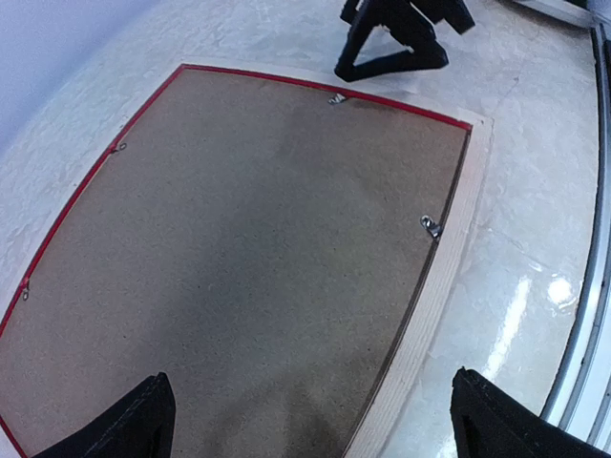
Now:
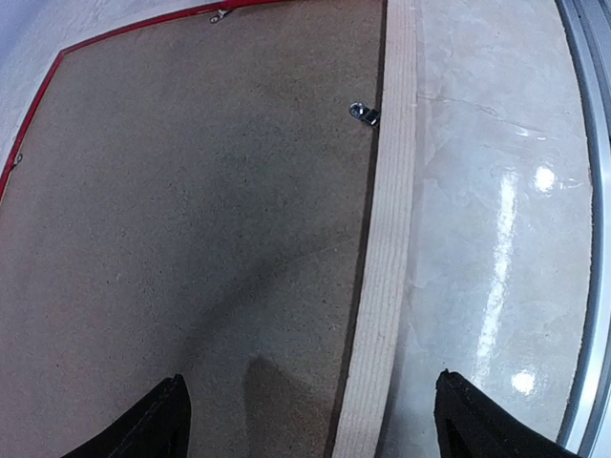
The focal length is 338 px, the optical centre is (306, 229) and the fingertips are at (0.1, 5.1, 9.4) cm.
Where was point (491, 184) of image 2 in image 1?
[502, 299]
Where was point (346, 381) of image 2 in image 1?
[370, 405]
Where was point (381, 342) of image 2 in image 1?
[401, 385]
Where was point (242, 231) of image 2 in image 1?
[323, 284]
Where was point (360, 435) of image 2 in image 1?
[369, 445]
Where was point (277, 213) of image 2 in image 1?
[352, 279]
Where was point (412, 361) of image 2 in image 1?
[414, 406]
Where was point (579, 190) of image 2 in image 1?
[565, 318]
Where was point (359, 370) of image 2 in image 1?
[382, 399]
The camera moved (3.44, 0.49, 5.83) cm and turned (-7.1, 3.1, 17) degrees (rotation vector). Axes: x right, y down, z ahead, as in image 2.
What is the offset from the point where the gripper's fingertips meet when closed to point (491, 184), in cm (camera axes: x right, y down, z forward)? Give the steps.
Match in image 1: (502, 299)
Lens distortion: too large to triangulate
Depth ≈ 14.0 cm
Right of the camera ≈ 8.6 cm
Down from the camera ≈ -2.1 cm
From the fingertips = (right, down, depth) - fingertips = (8.6, -2.1, 14.0) - (0.1, 5.1, 9.4) = (8.5, -7.2, 4.6) cm
If I closed now, would that point be between the fingertips? no
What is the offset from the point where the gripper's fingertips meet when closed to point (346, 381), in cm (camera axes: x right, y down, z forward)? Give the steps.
Match in image 1: (370, 405)
Lens distortion: too large to triangulate
Depth ≈ 12.4 cm
Right of the camera ≈ 1.6 cm
Down from the camera ≈ 6.0 cm
From the fingertips = (right, down, depth) - fingertips = (1.6, 6.0, 12.4) - (0.1, 5.1, 9.4) = (1.5, 0.9, 3.0) cm
If I closed now, would that point be between the fingertips? no
